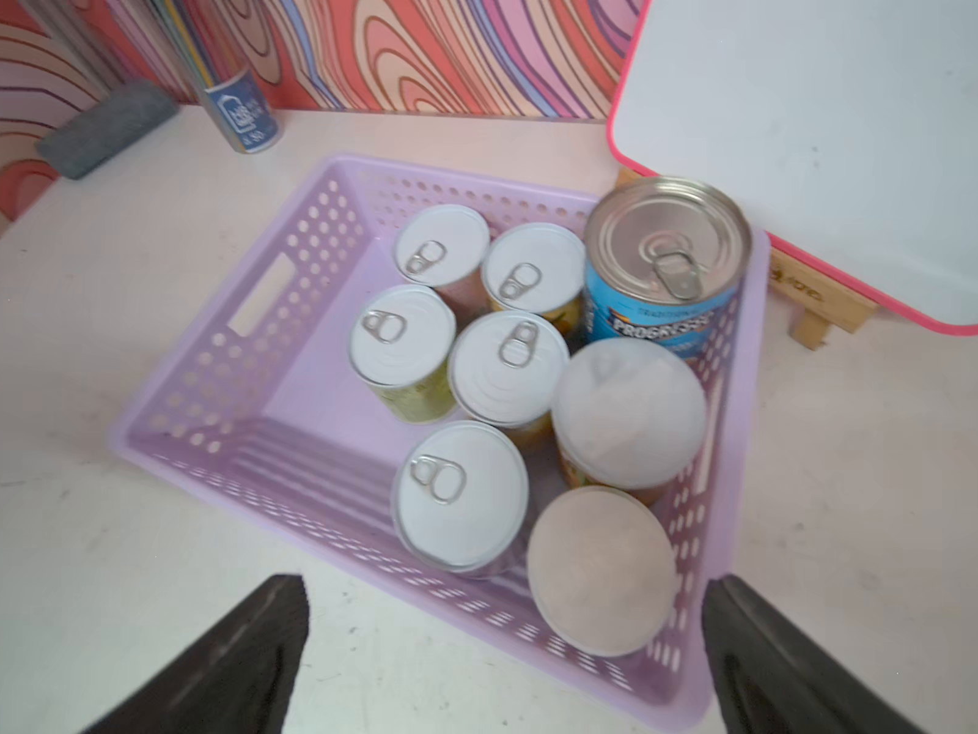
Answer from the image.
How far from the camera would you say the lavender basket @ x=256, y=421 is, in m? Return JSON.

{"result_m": 0.326}

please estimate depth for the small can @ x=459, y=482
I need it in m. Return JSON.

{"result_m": 0.230}

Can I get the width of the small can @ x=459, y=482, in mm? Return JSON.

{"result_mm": 77}

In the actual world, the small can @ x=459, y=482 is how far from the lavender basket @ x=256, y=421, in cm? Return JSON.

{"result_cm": 19.9}

